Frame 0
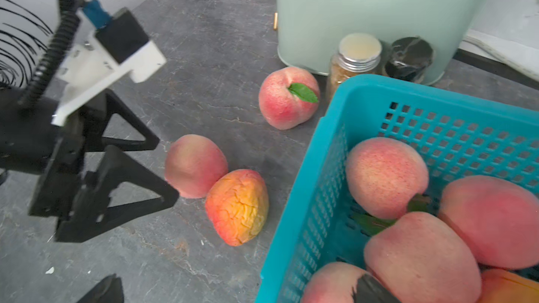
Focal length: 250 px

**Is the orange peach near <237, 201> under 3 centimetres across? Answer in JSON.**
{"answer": false}

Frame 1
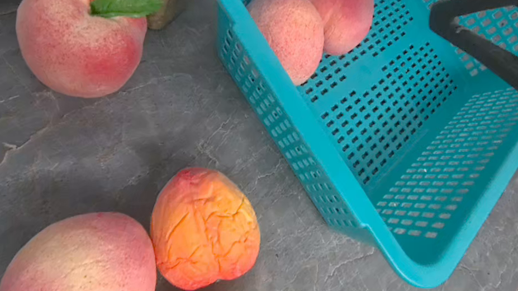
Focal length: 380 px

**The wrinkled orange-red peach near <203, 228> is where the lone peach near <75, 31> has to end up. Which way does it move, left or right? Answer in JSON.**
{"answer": "right"}

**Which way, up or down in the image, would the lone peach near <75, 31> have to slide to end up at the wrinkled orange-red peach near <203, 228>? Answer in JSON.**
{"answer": "down"}

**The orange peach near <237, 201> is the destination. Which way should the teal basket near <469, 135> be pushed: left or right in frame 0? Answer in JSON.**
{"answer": "left"}

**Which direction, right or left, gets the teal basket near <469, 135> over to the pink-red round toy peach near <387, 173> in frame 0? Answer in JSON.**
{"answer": "left"}

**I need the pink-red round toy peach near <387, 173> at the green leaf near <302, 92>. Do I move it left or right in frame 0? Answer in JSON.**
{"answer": "left"}

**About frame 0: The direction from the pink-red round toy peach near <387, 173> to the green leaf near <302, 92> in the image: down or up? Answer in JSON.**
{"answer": "up"}

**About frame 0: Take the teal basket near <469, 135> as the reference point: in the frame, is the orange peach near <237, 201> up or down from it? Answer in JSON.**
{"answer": "down"}

